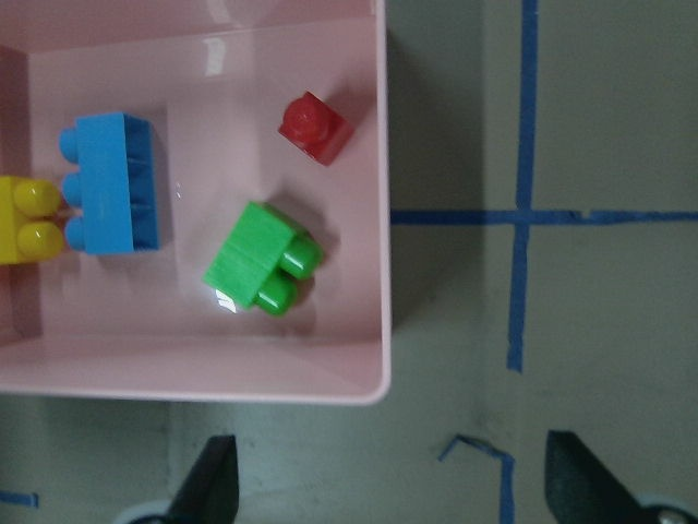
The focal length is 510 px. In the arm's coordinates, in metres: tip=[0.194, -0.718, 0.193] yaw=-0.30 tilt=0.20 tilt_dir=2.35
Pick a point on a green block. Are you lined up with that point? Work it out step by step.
Green block: at (267, 251)
Going straight down, the gripper lands at: (418, 339)
Offset right in the picture ≈ -0.095 m
Offset up in the picture ≈ 0.063 m
Picture right, in the arm's axes = (cos(yaw), sin(yaw)) = (cos(-0.30), sin(-0.30)) = (0.955, -0.296)
Picture up, in the arm's axes = (-sin(yaw), cos(yaw)) = (0.296, 0.955)
Move = offset right × picture right + offset up × picture up = -0.095 × (0.955, -0.296) + 0.063 × (0.296, 0.955) = (-0.072, 0.088) m
Goal = tip + move = (0.194, -0.718) + (-0.072, 0.088) = (0.122, -0.630) m
Distance to move = √((-0.072)² + 0.088²) = 0.114 m
Lined up (within 0.02 m)? 0.114 ≥ 0.02, so no
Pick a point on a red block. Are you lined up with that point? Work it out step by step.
Red block: at (313, 128)
Going straight down, the gripper lands at: (418, 339)
Offset right in the picture ≈ -0.060 m
Offset up in the picture ≈ 0.139 m
Picture right, in the arm's axes = (cos(yaw), sin(yaw)) = (cos(-0.30), sin(-0.30)) = (0.955, -0.296)
Picture up, in the arm's axes = (-sin(yaw), cos(yaw)) = (0.296, 0.955)
Move = offset right × picture right + offset up × picture up = -0.060 × (0.955, -0.296) + 0.139 × (0.296, 0.955) = (-0.016, 0.151) m
Goal = tip + move = (0.194, -0.718) + (-0.016, 0.151) = (0.178, -0.567) m
Distance to move = √((-0.016)² + 0.151²) = 0.152 m
Lined up (within 0.02 m)? 0.152 ≥ 0.02, so no
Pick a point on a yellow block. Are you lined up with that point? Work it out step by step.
Yellow block: at (29, 239)
Going straight down, the gripper lands at: (418, 339)
Offset right in the picture ≈ -0.274 m
Offset up in the picture ≈ 0.076 m
Picture right, in the arm's axes = (cos(yaw), sin(yaw)) = (cos(-0.30), sin(-0.30)) = (0.955, -0.296)
Picture up, in the arm's axes = (-sin(yaw), cos(yaw)) = (0.296, 0.955)
Move = offset right × picture right + offset up × picture up = -0.274 × (0.955, -0.296) + 0.076 × (0.296, 0.955) = (-0.239, 0.154) m
Goal = tip + move = (0.194, -0.718) + (-0.239, 0.154) = (-0.045, -0.564) m
Distance to move = √((-0.239)² + 0.154²) = 0.284 m
Lined up (within 0.02 m)? 0.284 ≥ 0.02, so no
